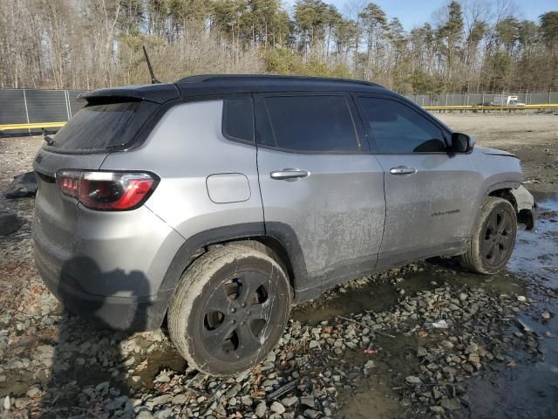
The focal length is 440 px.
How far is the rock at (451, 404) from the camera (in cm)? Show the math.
Endpoints: (440, 404), (460, 404)
Real size ≈ 11.8 cm
Apparent size = 460 − 440 = 20 px
Distance from the camera = focal length × real size ÷ apparent size = 440 × 11.8 ÷ 20 = 259.6 cm
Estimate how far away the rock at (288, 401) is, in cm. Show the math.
Endpoints: (281, 403), (298, 398)
Real size ≈ 10.1 cm
Apparent size = √((298 − 281)² + (403 − 398)²) = 18 px
Distance from the camera = focal length × real size ÷ apparent size = 440 × 10.1 ÷ 18 = 246.9 cm
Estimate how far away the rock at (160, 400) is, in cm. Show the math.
Endpoints: (151, 403), (172, 395)
Real size ≈ 13.1 cm
Apparent size = √((172 − 151)² + (403 − 395)²) = 22 px
Distance from the camera = focal length × real size ÷ apparent size = 440 × 13.1 ÷ 22 = 262.0 cm
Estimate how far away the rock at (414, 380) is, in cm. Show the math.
Endpoints: (405, 377), (421, 382)
Real size ≈ 10.4 cm
Apparent size = √((421 − 405)² + (382 − 377)²) = 17 px
Distance from the camera = focal length × real size ÷ apparent size = 440 × 10.4 ÷ 17 = 269.2 cm
